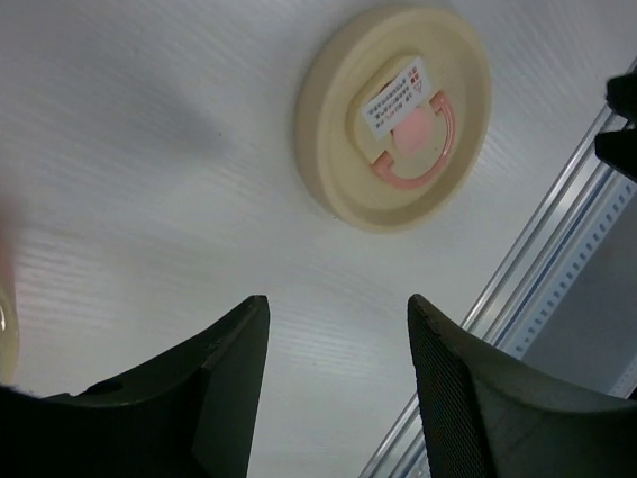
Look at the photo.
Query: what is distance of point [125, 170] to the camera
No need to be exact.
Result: Close to 18 cm.
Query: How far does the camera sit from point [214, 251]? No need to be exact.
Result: It's roughly 22 cm from the lens.
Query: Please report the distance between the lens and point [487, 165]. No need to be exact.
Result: It's about 29 cm away.
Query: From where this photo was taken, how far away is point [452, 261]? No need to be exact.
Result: Point [452, 261] sits about 32 cm away.
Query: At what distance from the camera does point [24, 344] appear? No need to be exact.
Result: Maybe 19 cm.
